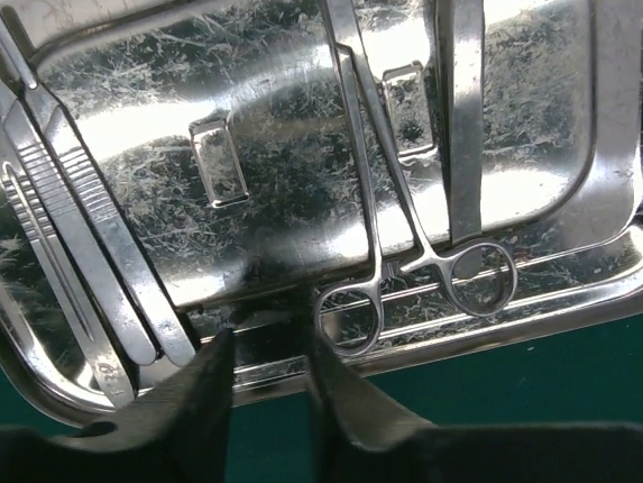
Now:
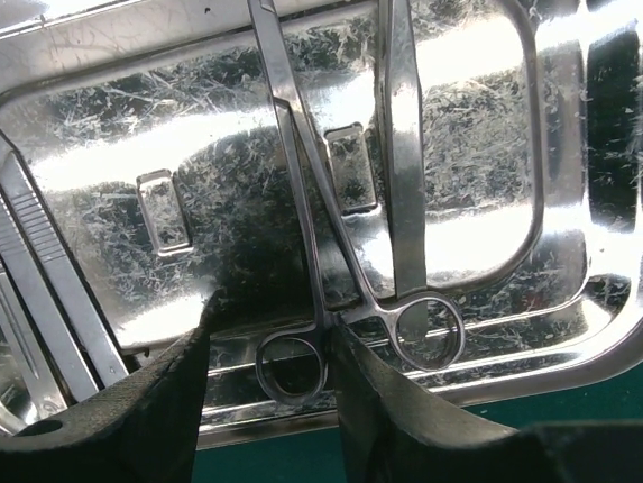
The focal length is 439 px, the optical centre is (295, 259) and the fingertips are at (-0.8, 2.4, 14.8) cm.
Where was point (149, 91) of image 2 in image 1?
[202, 35]
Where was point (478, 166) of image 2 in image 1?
[535, 102]
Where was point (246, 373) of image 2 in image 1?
[302, 324]
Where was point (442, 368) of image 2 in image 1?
[494, 311]
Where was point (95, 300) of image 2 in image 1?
[149, 258]
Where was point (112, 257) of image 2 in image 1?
[165, 213]
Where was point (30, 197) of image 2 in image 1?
[79, 153]
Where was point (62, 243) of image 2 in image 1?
[113, 201]
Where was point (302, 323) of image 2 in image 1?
[358, 272]
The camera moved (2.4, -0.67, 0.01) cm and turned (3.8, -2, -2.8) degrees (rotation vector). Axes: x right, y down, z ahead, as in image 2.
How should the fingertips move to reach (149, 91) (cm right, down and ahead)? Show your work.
Same point in image 1: (202, 35)
Lens distortion: small
Corrected for the turn = (202, 35) rotated by (-3.8, 2, 2.8) degrees = (230, 68)
Parallax in x = 230 − 149 = 81 px
Pixels from centre = 230 − 295 = -65 px
Depth = (focal length × move right − pixels from centre × move ahead) / parallax = (439 × 2.4 − (-65) × 0.01) / 81 = (1053.6 − (-0.65)) / 81 = 1054.25 / 81 = 13.0 cm
Right of the camera = (x − centre x) × depth / focal length = (149 − 295) × 13.0 / 439 = -4.3 cm
Down from the camera = (y − centre y) × depth / focal length = (91 − 259) × 13.0 / 439 = -5.0 cm
Offset = (right, down, depth) − fingertips = (-4.3, -5.0, 13.0) − (-0.8, 2.4, 14.8) = (-3.5, -7.4, -1.8) cm
Between the fingers? no
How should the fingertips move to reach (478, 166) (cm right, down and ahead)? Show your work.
Same point in image 1: (535, 102)
Lens distortion: small
Corrected for the turn = (535, 102) rotated by (-3.8, 2, 2.8) degrees = (557, 143)
Parallax in x = 557 − 478 = 79 px
Pixels from centre = 557 − 295 = 262 px
Depth = (focal length × move right − pixels from centre × move ahead) / parallax = (439 × 2.4 − 262 × 0.01) / 79 = (1053.6 − 2.62) / 79 = 1050.98 / 79 = 13.3 cm
Right of the camera = (x − centre x) × depth / focal length = (478 − 295) × 13.3 / 439 = 5.5 cm
Down from the camera = (y − centre y) × depth / focal length = (166 − 259) × 13.3 / 439 = -2.8 cm
Offset = (right, down, depth) − fingertips = (5.5, -2.8, 13.3) − (-0.8, 2.4, 14.8) = (6.3, -5.2, -1.5) cm
Between the fingers? no
